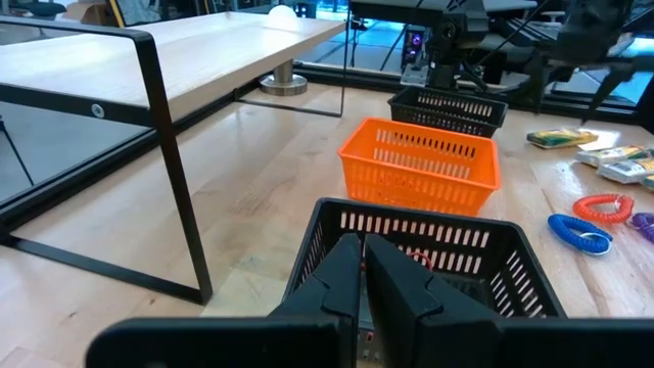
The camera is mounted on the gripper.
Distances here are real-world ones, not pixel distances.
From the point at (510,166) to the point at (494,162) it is 144 mm.
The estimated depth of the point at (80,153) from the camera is 1897 mm.
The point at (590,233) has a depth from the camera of 316 mm.
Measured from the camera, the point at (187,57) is 256 mm away.
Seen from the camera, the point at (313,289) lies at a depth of 67 mm.
